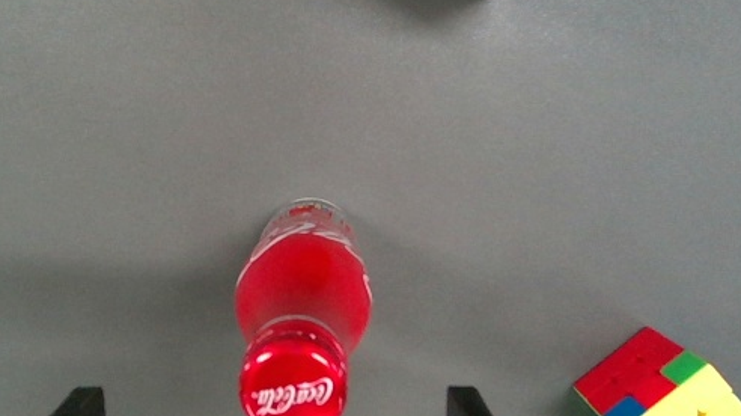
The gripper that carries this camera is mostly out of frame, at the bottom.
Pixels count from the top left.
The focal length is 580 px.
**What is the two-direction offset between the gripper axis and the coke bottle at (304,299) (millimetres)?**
right: 9 / up: 21

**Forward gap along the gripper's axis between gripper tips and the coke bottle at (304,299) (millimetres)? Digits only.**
19

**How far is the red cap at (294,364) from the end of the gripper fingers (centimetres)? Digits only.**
2.0

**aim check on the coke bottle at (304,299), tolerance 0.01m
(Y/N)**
N

